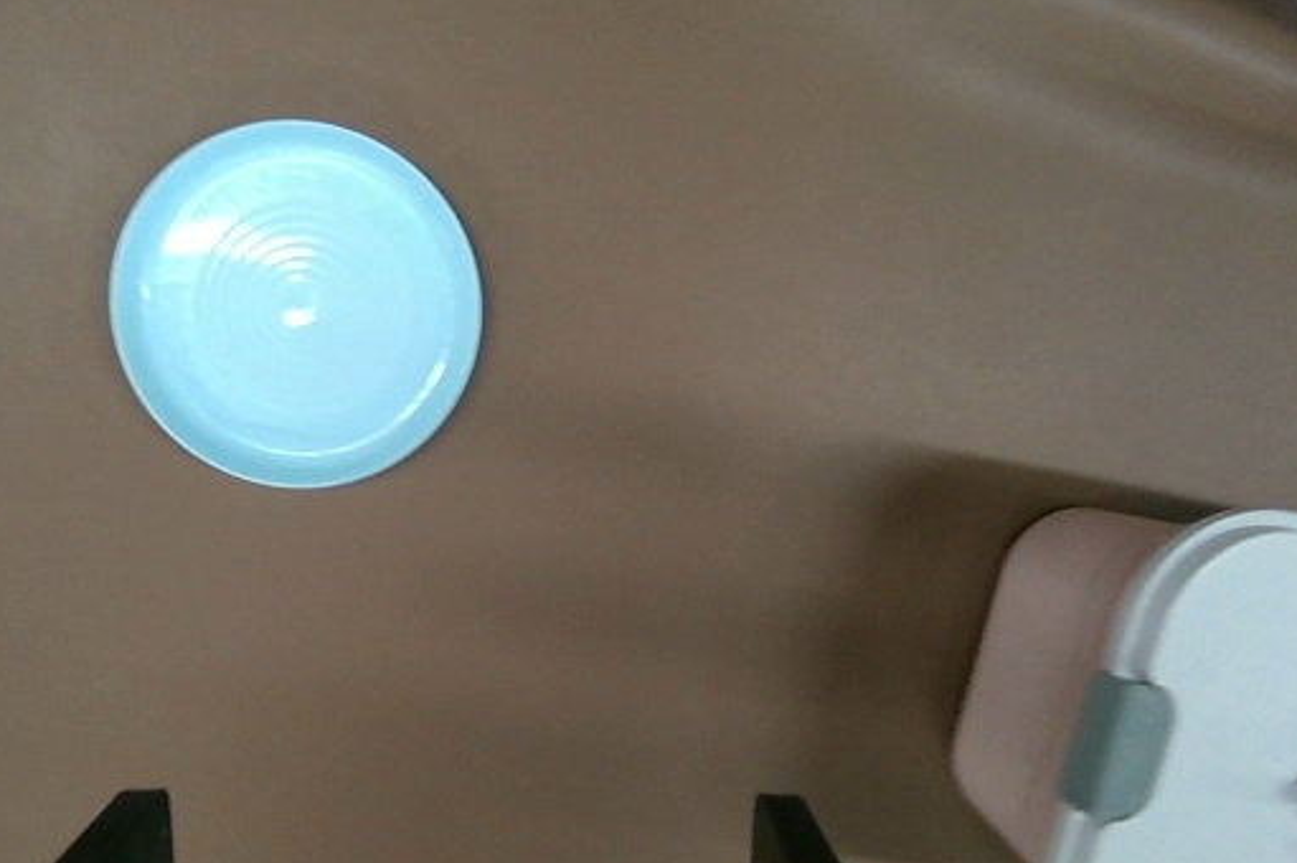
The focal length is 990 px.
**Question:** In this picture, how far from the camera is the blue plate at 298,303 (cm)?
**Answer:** Roughly 51.3 centimetres

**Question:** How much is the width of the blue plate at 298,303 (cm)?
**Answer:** Roughly 18.8 centimetres

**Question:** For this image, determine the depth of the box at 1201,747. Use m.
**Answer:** Roughly 0.444 metres

